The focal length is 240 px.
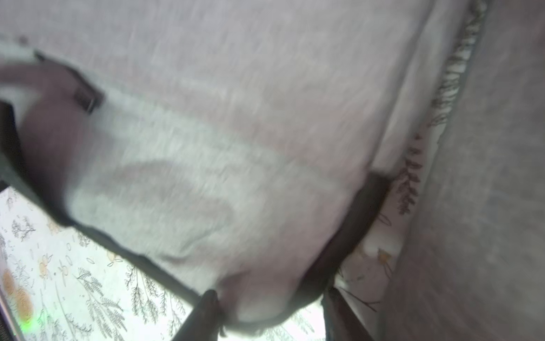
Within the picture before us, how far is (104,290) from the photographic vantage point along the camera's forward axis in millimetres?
181

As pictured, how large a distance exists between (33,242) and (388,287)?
0.31m

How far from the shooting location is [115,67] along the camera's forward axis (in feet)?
0.33

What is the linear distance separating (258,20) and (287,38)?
0.01 m

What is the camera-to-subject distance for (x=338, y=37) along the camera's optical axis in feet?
0.24

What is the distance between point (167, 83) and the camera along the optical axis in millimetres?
93

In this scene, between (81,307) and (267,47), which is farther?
(81,307)

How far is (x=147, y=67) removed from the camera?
0.311 ft

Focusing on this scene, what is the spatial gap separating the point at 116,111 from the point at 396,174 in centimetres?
12.3

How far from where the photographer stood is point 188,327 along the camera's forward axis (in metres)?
0.07

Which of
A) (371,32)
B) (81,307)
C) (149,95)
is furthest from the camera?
(81,307)

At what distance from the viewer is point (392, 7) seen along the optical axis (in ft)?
0.23

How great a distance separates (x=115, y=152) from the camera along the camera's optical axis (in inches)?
4.41

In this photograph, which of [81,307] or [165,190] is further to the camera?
[81,307]

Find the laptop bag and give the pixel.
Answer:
[209, 128]

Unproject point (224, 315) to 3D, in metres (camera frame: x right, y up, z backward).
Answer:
(-0.023, -0.064, -0.111)

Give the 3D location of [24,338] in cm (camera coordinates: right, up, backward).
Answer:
(-26.4, -16.6, -24.4)

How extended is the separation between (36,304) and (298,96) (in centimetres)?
32.2
